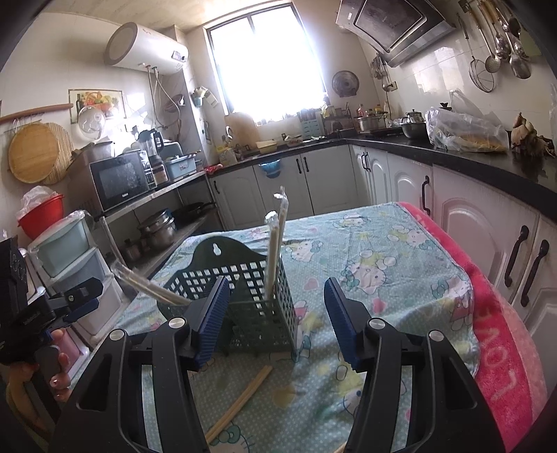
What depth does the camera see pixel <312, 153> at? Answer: 1.65 meters
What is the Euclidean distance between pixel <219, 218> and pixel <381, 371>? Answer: 1.97 meters
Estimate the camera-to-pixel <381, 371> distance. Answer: 0.05 meters
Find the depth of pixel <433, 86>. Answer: 0.83 meters
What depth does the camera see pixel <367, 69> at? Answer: 1.65 meters
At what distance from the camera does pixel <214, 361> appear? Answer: 0.27 meters
